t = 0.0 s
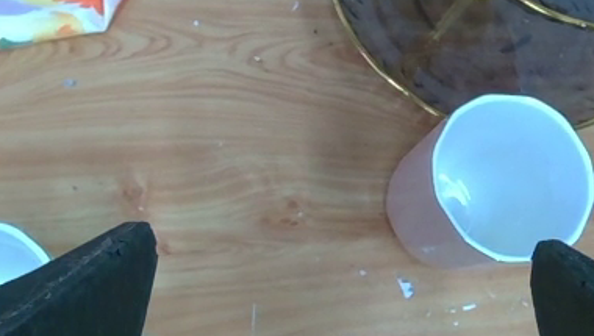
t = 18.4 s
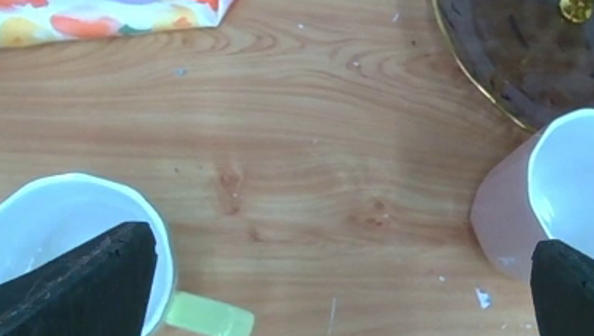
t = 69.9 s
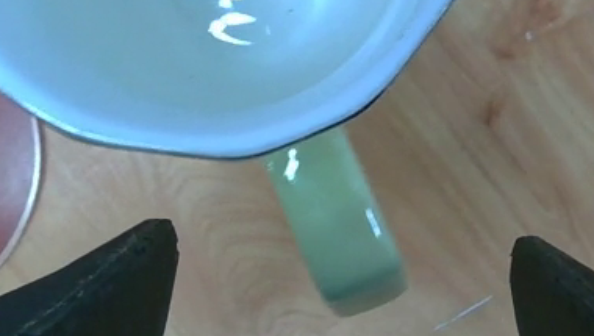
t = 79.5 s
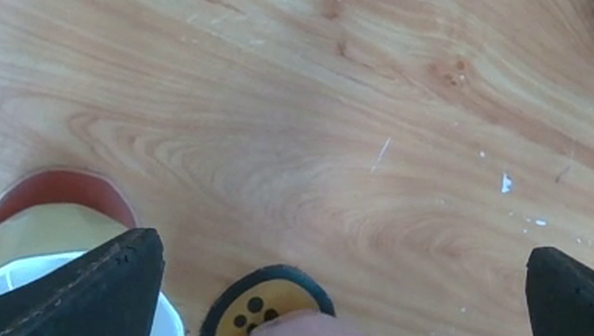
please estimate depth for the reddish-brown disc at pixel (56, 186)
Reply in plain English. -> Maybe 33.6 centimeters.
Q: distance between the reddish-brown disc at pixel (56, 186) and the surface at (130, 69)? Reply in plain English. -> 6.7 centimeters or so.
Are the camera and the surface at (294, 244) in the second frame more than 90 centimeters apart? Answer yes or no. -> no
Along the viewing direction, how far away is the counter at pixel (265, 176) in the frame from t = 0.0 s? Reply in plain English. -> It's roughly 40.9 centimeters from the lens.
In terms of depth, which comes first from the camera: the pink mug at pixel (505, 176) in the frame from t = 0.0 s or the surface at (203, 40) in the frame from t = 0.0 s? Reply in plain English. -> Should be the pink mug at pixel (505, 176) in the frame from t = 0.0 s.
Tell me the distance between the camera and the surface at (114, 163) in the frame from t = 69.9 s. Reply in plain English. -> Approximately 21.4 centimeters.
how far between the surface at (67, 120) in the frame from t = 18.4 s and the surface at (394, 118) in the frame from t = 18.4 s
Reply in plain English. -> Looks like 20.0 centimeters.
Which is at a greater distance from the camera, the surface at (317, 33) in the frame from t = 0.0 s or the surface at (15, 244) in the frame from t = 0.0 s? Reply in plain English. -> The farther one is the surface at (317, 33) in the frame from t = 0.0 s.
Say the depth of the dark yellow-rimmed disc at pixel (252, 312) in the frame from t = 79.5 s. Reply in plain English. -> About 38.3 centimeters from the camera.
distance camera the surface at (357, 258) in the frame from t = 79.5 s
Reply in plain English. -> Around 40.2 centimeters.
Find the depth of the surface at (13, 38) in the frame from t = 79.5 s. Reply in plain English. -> Estimated at 32.0 centimeters.
